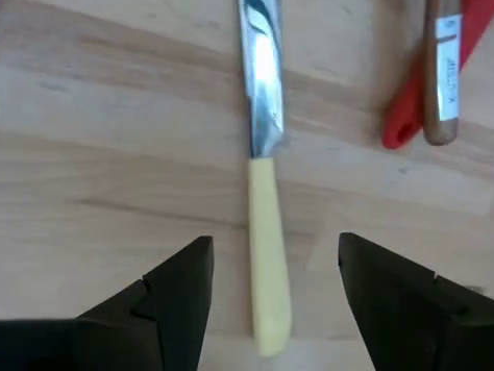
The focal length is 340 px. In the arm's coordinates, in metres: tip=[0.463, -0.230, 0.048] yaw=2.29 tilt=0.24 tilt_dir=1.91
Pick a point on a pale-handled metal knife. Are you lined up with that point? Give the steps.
Pale-handled metal knife: at (264, 197)
Where the gripper would land: (241, 185)
Gap right in the picture ≈ 0.010 m
Gap up in the picture ≈ -0.006 m
Picture right, in the arm's axes = (cos(yaw), sin(yaw)) = (cos(2.29), sin(2.29)) = (-0.659, 0.752)
Picture up, in the arm's axes = (-sin(yaw), cos(yaw)) = (-0.752, -0.659)
Move = gap right · picture right + gap up · picture up = 0.010 · (-0.659, 0.752) + (-0.006) · (-0.752, -0.659) = (-0.002, 0.011) m
Target = tip + move = (0.463, -0.230) + (-0.002, 0.011) = (0.461, -0.219) m
Distance to move = √((-0.002)² + 0.011²) = 0.011 m
Lined up (within 0.02 m)? 0.011 < 0.02, so yes
